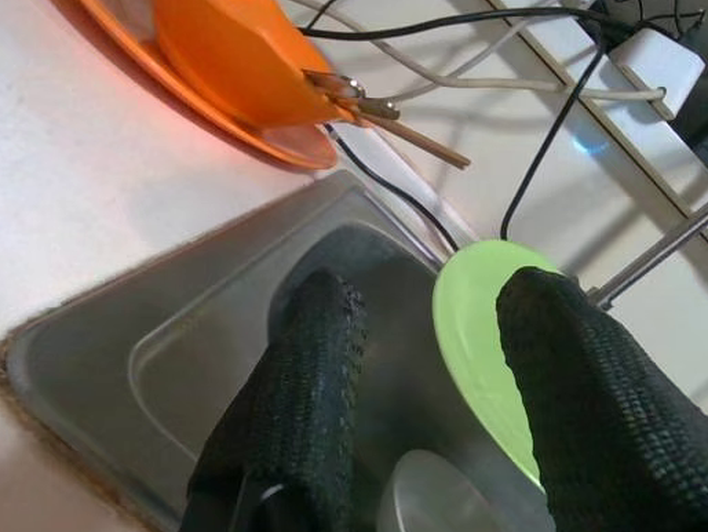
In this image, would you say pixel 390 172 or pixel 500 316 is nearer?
pixel 500 316

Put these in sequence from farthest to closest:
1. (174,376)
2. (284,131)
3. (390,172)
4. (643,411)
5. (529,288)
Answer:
(390,172) > (284,131) > (174,376) > (529,288) > (643,411)

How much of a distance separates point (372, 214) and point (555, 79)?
235mm

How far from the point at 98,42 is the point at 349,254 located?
0.22 metres

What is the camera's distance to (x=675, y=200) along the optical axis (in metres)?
0.53

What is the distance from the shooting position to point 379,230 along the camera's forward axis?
459mm

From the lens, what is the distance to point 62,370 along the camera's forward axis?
0.436 ft

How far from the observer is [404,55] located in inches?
19.84

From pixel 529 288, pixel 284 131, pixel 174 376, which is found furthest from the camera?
pixel 284 131

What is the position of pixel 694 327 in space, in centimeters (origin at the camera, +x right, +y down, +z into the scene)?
(36.9, 6.7, 58.1)

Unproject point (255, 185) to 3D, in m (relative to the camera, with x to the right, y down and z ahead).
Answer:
(-0.054, -0.044, 0.310)

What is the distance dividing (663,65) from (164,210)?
0.45 m

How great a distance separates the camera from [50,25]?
0.26 meters

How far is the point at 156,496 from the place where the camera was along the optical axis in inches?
5.02

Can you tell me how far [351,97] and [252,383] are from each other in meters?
0.26

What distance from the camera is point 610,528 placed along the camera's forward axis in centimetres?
6.0

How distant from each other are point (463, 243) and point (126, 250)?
1.424 ft

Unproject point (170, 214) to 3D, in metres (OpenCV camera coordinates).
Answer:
(-0.072, -0.020, 0.223)

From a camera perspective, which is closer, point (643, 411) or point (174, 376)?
point (643, 411)

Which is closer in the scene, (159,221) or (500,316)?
(500,316)

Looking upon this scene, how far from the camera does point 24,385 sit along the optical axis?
0.12 meters

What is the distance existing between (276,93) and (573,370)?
280 millimetres

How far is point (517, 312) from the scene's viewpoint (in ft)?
0.31
